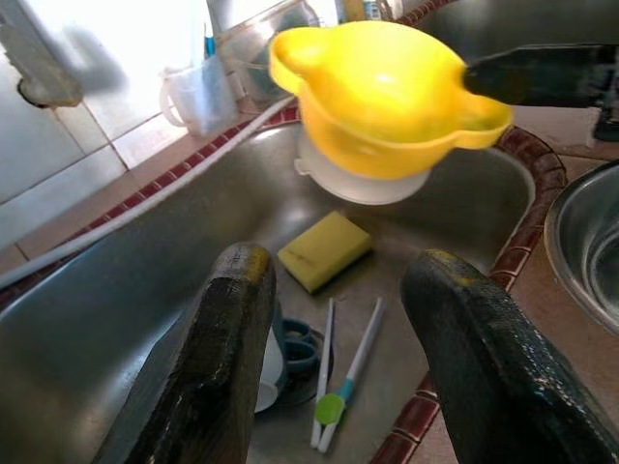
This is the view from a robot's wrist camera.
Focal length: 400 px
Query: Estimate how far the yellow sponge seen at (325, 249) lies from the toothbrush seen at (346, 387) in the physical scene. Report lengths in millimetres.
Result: That's roughly 165 millimetres.
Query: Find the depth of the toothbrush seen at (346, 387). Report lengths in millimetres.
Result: I'd say 347 millimetres.
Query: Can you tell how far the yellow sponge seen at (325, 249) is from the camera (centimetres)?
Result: It's about 46.1 centimetres away.
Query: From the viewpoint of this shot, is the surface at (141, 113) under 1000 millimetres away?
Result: Yes.
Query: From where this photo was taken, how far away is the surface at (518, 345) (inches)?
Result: I'd say 2.5 inches.
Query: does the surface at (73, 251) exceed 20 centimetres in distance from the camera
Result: Yes.
